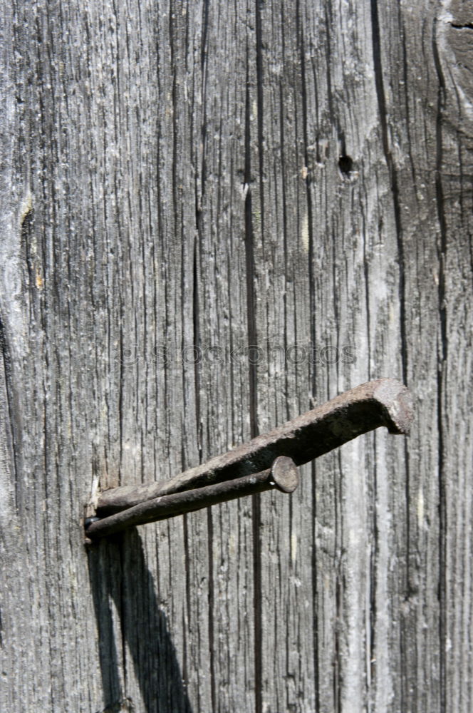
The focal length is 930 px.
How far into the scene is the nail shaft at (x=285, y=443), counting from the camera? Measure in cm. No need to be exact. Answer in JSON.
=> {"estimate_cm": 20}
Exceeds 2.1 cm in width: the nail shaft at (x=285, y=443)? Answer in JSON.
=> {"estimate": false}
